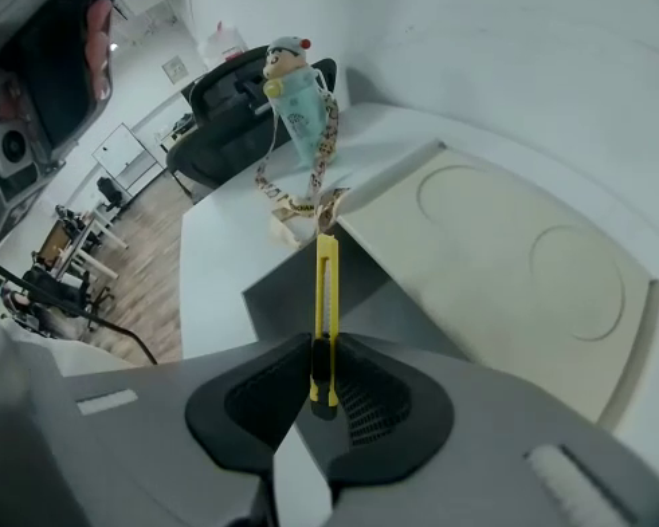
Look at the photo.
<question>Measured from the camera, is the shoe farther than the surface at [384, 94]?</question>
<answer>This photo doesn't show any shoe.</answer>
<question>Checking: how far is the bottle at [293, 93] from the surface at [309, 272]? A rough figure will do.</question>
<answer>25 centimetres</answer>
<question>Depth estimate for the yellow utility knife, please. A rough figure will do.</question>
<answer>11 centimetres</answer>
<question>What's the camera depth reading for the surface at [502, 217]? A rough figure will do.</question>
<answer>12 centimetres</answer>
